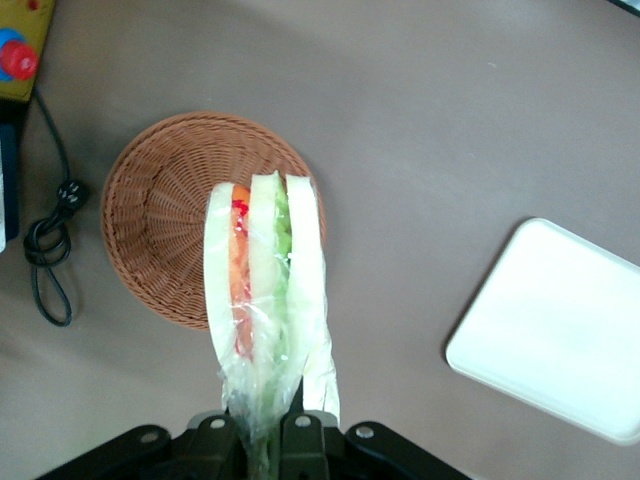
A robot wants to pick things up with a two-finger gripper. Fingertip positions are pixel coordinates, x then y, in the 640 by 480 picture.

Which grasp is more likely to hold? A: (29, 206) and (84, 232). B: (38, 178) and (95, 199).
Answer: A

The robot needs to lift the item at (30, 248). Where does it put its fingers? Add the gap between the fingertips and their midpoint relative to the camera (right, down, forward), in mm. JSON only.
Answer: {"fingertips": [[25, 211], [84, 240]], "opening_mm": 90, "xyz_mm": [-385, -27, 555]}

